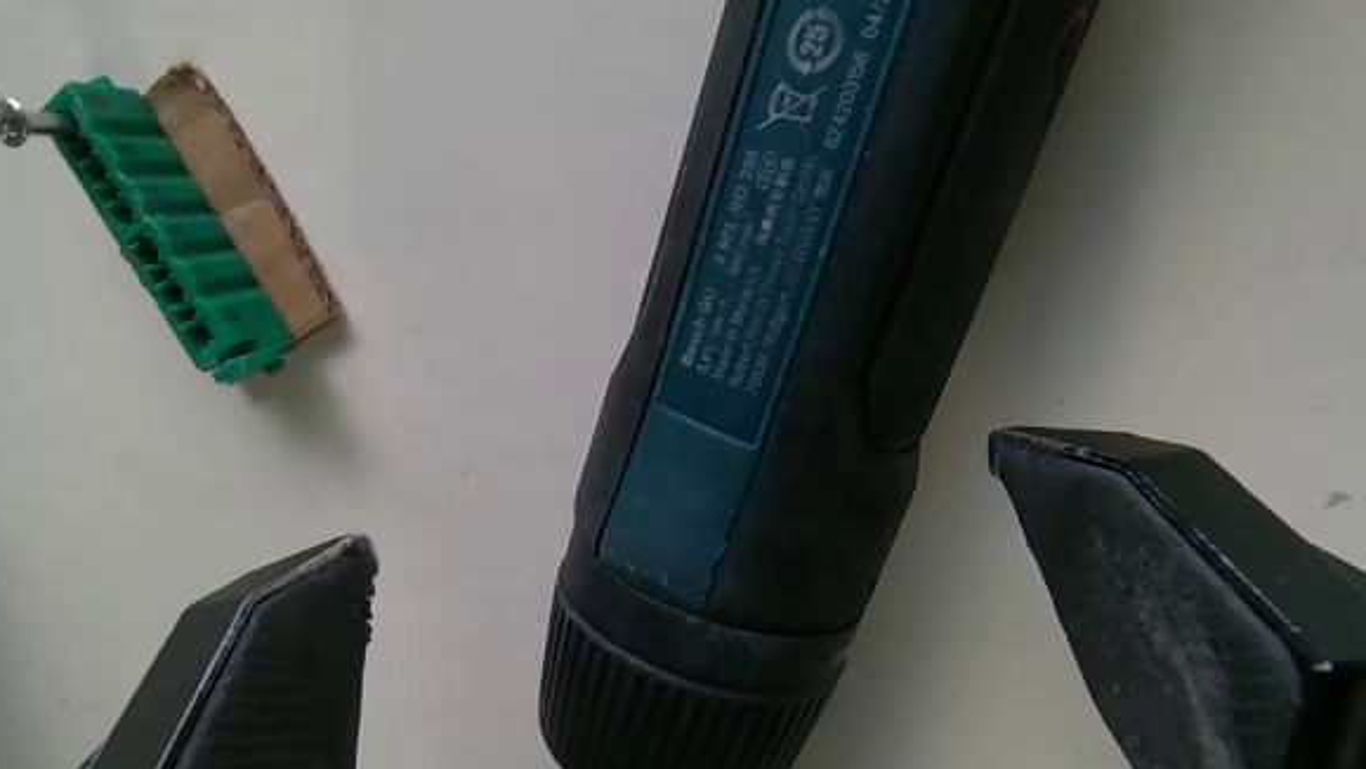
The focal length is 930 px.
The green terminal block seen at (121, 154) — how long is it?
~0.044 m
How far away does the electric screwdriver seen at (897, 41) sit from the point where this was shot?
~0.082 m
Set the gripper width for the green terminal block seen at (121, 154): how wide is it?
~0.014 m
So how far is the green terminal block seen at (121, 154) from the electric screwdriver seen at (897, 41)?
~0.100 m
